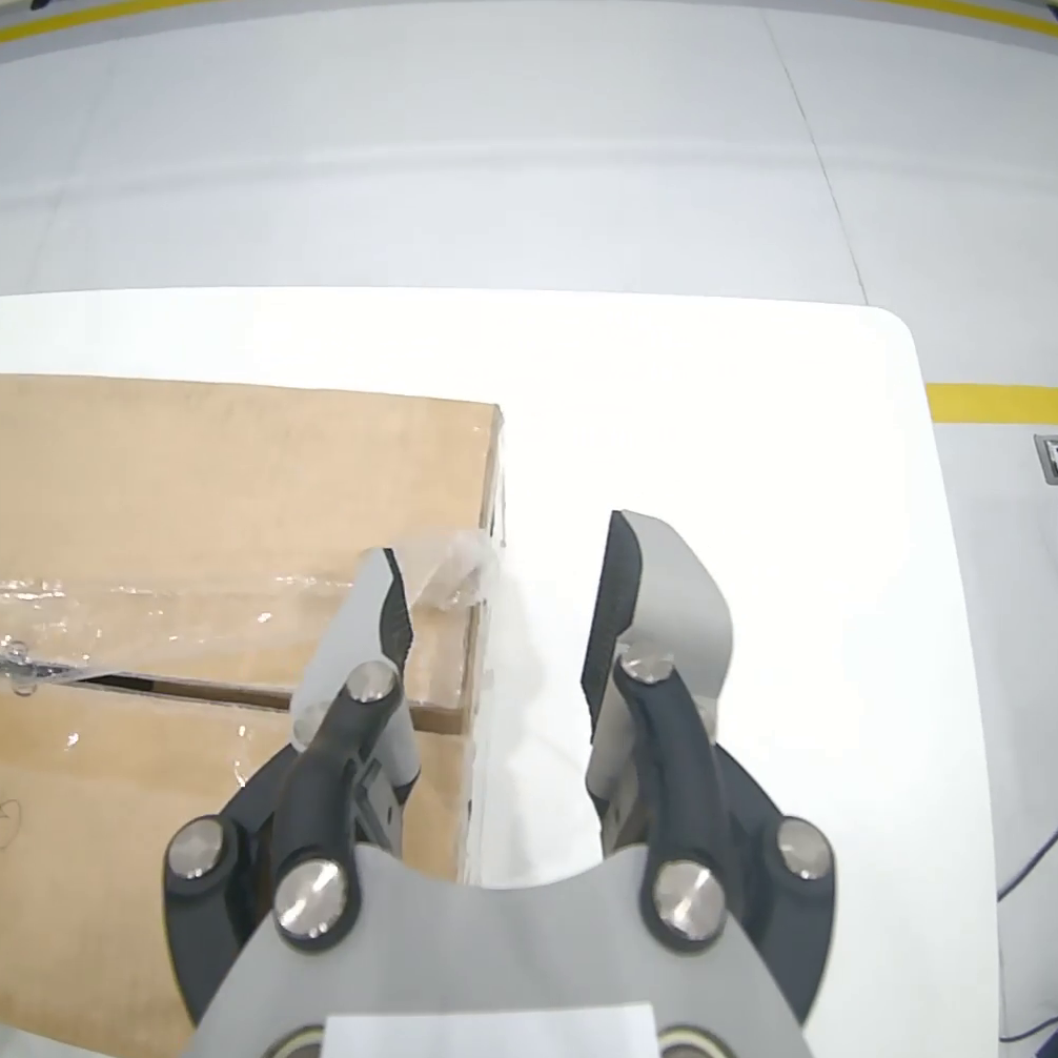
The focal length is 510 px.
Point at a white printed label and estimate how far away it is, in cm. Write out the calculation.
Location: (565, 1044)
Edges: (323, 1044), (657, 1044)
Size in the image = 657 - 323 = 334 px
Actual size: about 3.5 cm
Distance from the camera = focal length * actual size / size in the image = 510 * 3.5 / 334 = 5.3 cm
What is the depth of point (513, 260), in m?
1.102
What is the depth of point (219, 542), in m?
0.190
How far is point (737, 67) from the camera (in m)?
1.321
